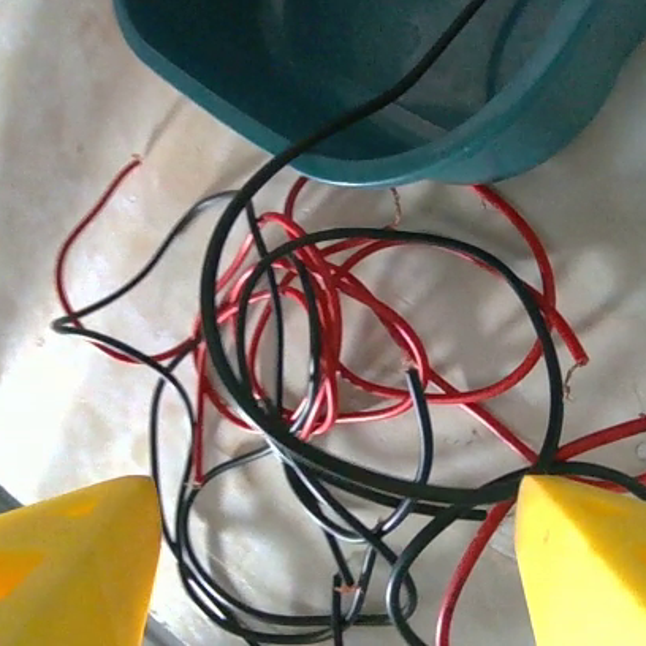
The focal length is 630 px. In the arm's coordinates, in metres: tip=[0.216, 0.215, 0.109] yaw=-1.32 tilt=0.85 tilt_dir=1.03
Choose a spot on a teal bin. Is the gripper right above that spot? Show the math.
Teal bin: pixel (282, 3)
Going straight down, the gripper lands at: (541, 439)
Offset right in the picture: about -0.094 m
Offset up in the picture: about 0.153 m
Picture right, in the arm's axes = (cos(yaw), sin(yaw)) = (cos(-1.32), sin(-1.32)) = (0.248, -0.969)
Picture up, in the arm's axes = (-sin(yaw), cos(yaw)) = (0.969, 0.248)
Move = offset right * picture right + offset up * picture up = -0.094 * (0.248, -0.969) + 0.153 * (0.969, 0.248) = (0.125, 0.129) m
Target = tip + move = (0.216, 0.215) + (0.125, 0.129) = (0.341, 0.344) m
Distance to move = sqrt(0.125^2 + 0.129^2) = 0.180 m
Lined up (within 0.02 m)? 0.180 >= 0.02, so no
